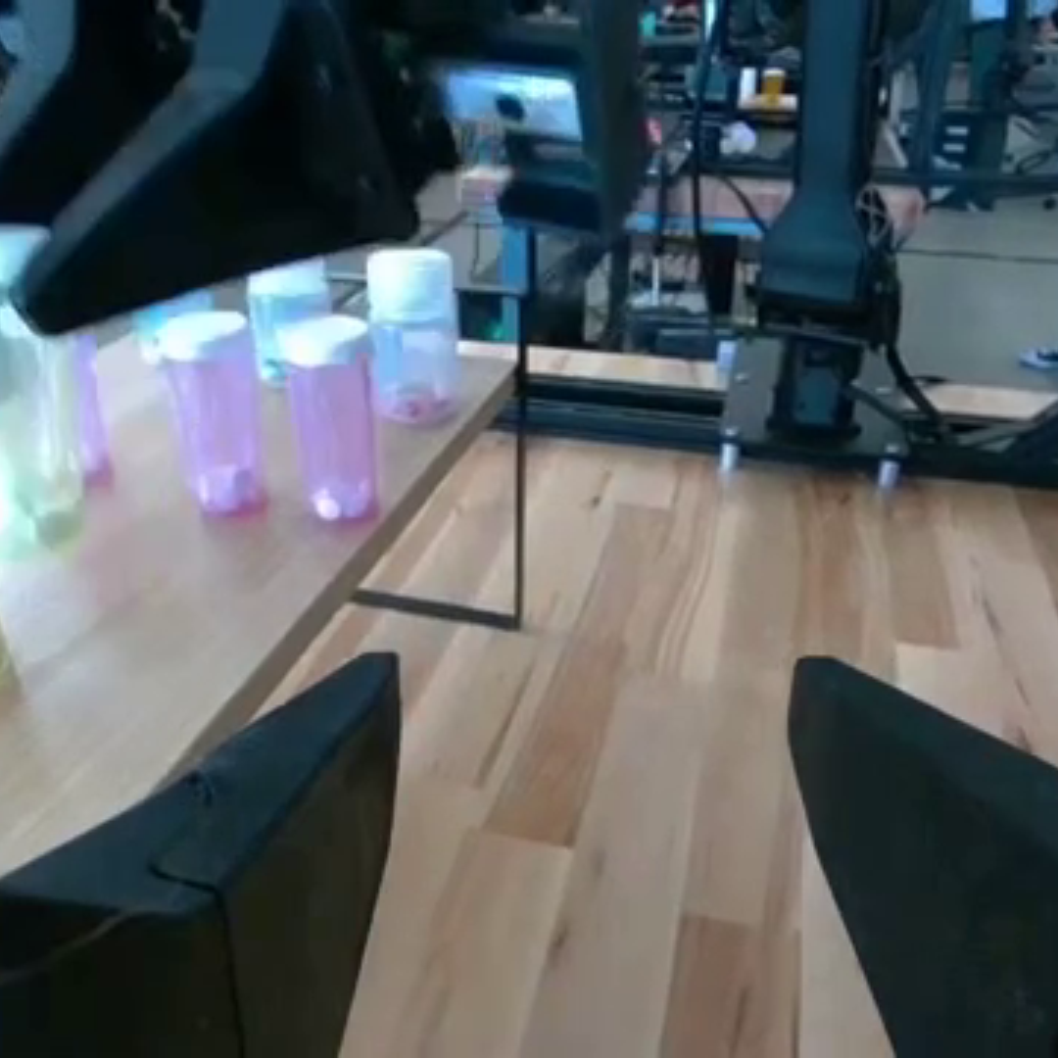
The estimated length of the pink bottle located at (321, 342) is 6.1 cm.
The breadth of the pink bottle located at (321, 342) is about 2.2 cm.
The pink bottle located at (321, 342) lies at roughly 27.2 cm from the camera.
